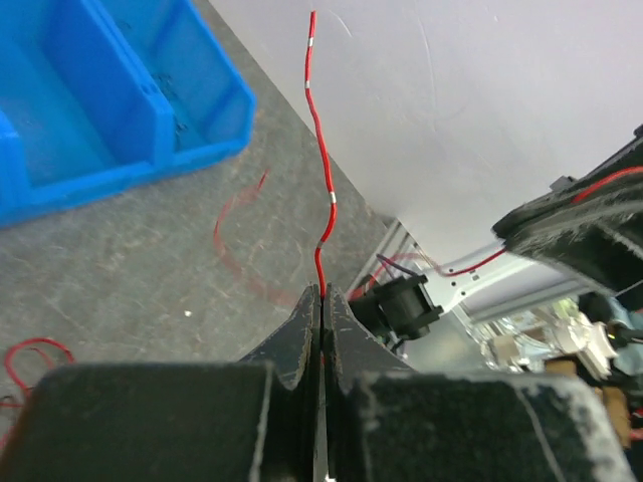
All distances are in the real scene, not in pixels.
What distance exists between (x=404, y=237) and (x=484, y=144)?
0.254m

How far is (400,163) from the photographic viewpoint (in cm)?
79.6

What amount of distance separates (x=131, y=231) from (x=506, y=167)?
626 millimetres

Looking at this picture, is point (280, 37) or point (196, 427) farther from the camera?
point (280, 37)

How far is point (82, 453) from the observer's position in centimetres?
3.0

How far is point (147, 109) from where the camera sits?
1.357 feet

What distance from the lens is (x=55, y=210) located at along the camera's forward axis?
0.384m

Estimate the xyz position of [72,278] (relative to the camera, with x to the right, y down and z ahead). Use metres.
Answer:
(-0.257, 0.037, 0.394)

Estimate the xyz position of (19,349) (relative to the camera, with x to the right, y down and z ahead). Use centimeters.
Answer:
(-27.1, 9.5, 34.2)

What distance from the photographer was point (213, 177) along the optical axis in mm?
572

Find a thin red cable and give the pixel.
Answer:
(329, 178)

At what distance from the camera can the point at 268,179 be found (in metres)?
0.651

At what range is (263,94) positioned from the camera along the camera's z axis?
2.423 ft

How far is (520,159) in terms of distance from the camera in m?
0.699

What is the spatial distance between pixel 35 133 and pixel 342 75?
519mm

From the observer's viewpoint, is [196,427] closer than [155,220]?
Yes

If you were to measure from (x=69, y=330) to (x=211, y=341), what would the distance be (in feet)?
0.482
